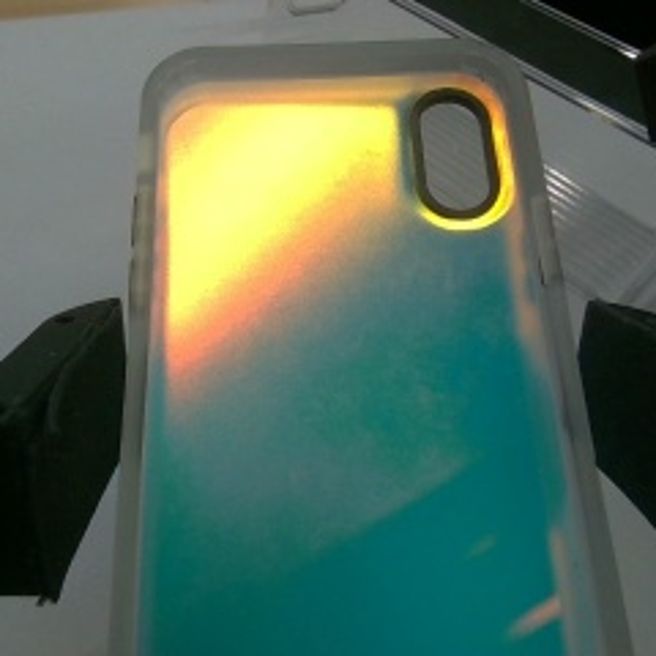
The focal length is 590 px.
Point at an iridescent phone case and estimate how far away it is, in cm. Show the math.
Location: (359, 515)
Endpoints: (132, 348), (569, 348)
Size in the image = 569 - 132 = 437 px
Physical size: about 6.4 cm
Depth = focal length * physical size / size in the image = 590 * 6.4 / 437 = 8.6 cm
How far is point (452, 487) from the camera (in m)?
0.080
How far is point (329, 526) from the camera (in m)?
0.079
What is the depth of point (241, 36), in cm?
38.0
